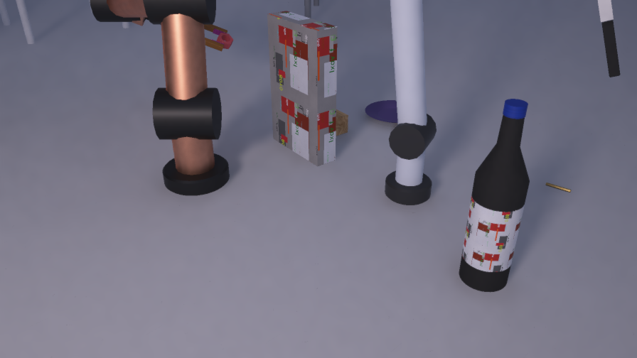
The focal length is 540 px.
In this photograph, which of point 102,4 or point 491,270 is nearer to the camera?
point 491,270

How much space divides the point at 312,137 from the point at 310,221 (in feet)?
0.788

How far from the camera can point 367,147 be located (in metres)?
1.283

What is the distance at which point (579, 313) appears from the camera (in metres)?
0.798

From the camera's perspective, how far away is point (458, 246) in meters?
0.941

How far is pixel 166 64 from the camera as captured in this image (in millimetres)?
1023

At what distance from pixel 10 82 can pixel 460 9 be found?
1.947 metres

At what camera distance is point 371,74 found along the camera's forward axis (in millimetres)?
1745

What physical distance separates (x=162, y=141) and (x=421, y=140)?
65.9 cm

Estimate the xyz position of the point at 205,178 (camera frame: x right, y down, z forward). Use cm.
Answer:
(-22.9, -0.1, 108.2)

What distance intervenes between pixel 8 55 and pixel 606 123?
1.971 metres

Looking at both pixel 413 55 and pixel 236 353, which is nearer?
pixel 236 353

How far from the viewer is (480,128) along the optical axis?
137.5cm

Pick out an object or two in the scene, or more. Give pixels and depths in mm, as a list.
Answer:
- nut [226, 38]: 1482 mm
- bottle [496, 206]: 763 mm
- box [303, 84]: 1144 mm

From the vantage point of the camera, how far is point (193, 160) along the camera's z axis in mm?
1080

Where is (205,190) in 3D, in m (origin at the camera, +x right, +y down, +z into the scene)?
(-0.230, 0.022, 1.088)

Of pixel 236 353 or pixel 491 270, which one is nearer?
pixel 236 353

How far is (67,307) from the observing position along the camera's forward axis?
810 millimetres
